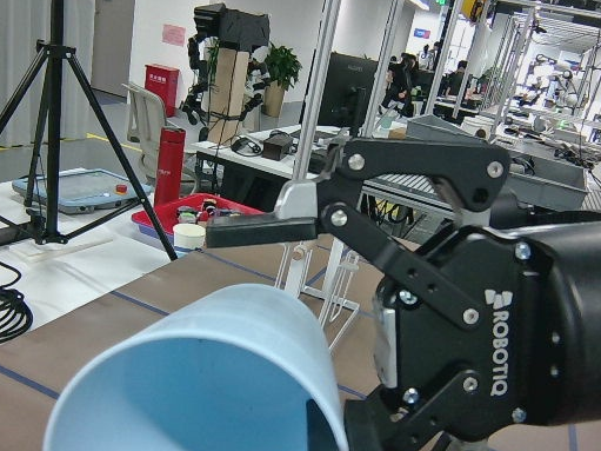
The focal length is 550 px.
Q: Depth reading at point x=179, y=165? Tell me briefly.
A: The depth of point x=179, y=165 is 57.6 inches.
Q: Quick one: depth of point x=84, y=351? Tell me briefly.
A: The depth at point x=84, y=351 is 28.5 inches.
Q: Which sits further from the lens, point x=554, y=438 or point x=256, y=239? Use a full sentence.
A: Measured from the camera, the farther of point x=256, y=239 and point x=554, y=438 is point x=554, y=438.
